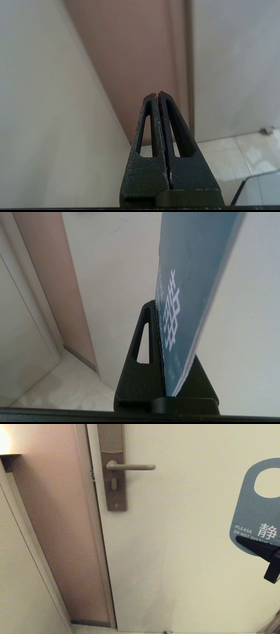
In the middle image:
Input: How far into the scene is the spot at 221,384, counting from the camera in meters? Roughly is fine.
Output: 0.46
Input: From where this photo was taken, how far away is the spot at 18,380 in meters? Roughly is fine.
Output: 0.89
Input: How far does the camera sit from the spot at 12,398 in meters? Roughly is fine.
Output: 0.90
Input: At what distance from the camera does the spot at 49,289 appear in meters? Roughly is fine.
Output: 0.82
Input: From where this photo was taken, how far away is the spot at 241,383 in meters? Roughly is fine.
Output: 0.42
Input: The spot at 256,411 is how far from the camera in meters? Roughly is fine.
Output: 0.44
